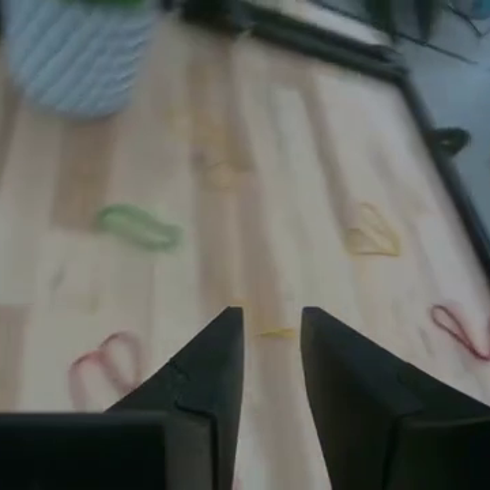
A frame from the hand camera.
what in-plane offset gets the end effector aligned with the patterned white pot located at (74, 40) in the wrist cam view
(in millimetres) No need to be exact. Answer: Left by 147 mm / up by 90 mm
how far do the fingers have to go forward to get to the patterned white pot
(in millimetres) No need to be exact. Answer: 322 mm
